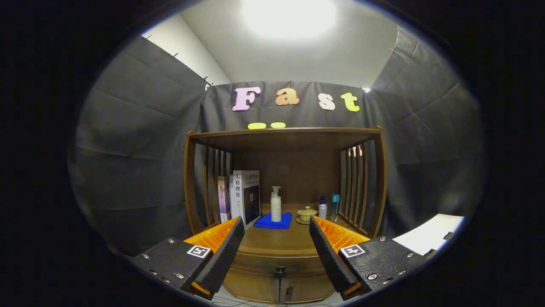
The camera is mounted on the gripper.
1. Depth comparison between point (x=380, y=125) and point (x=276, y=140): which is farther?
point (x=380, y=125)
2. For point (x=317, y=97) and point (x=378, y=206), which is farther from the camera?
point (x=317, y=97)
3. Given 2.2 meters, is point (x=268, y=108) nearer the camera than that? Answer yes or no.
Yes.
